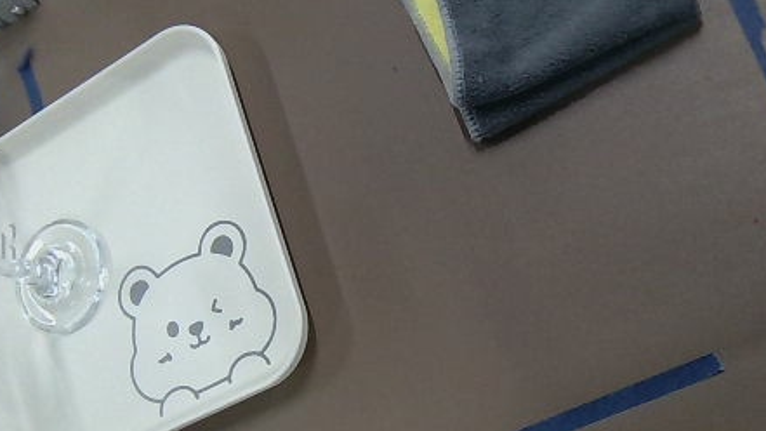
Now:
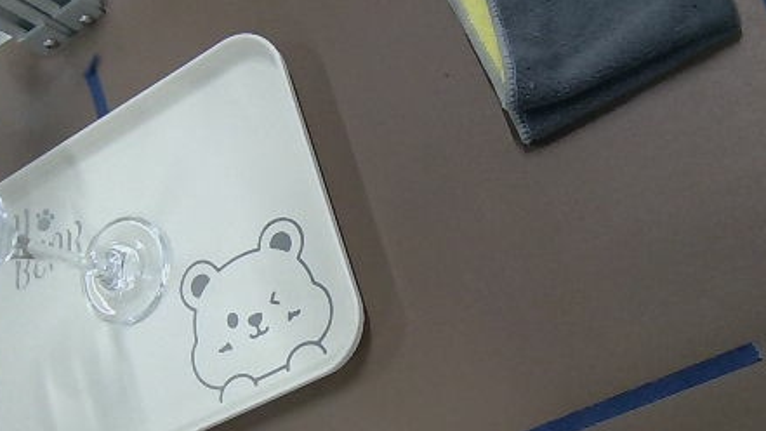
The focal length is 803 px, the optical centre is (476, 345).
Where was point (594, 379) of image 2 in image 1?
[549, 392]
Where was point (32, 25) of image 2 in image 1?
out of view
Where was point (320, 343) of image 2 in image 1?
[263, 353]
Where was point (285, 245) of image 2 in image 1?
[227, 250]
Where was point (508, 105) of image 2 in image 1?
[456, 100]
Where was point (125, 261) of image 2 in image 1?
[61, 267]
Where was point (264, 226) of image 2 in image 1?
[205, 230]
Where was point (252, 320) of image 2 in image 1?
[193, 329]
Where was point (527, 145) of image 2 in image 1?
[477, 143]
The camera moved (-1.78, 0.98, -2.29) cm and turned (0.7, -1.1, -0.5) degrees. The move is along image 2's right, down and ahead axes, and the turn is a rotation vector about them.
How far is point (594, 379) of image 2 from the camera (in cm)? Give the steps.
Match in image 1: (549, 392)
Lens distortion: small
Without the rotation = (549, 392) rotated by (-0.7, 1.1, 0.5) degrees = (564, 403)
Shift in x = 564 - 594 = -30 px
Pixels from centre = 564 - 476 = 88 px
Depth = (focal length * move right - pixels from centre * move ahead) / shift = (803 * (-1.78) - 88 * (-2.29)) / (-30) = (-1429.34 - (-201.52)) / (-30) = -1227.82 / (-30) = 40.9 cm
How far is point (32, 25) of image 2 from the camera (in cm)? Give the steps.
Match in image 1: out of view, so can't triangulate
Estimated depth ≈ 54.1 cm
